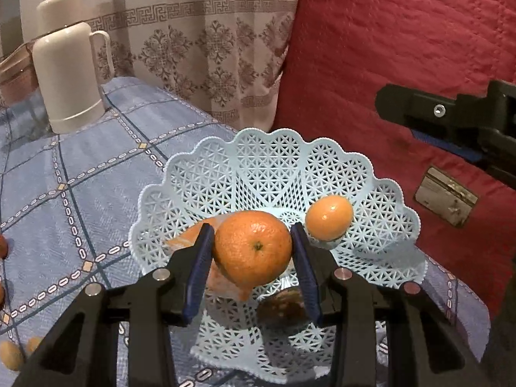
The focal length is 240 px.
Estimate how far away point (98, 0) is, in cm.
39.5
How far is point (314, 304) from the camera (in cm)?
6.8
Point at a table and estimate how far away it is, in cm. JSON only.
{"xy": [62, 184], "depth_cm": 22.8}
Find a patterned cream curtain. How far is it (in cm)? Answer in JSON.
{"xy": [197, 11], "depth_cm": 60.3}
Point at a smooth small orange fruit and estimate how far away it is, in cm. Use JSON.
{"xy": [328, 217], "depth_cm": 18.3}
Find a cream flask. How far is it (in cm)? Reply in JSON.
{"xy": [66, 68], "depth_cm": 26.7}
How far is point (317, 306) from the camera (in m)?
0.064
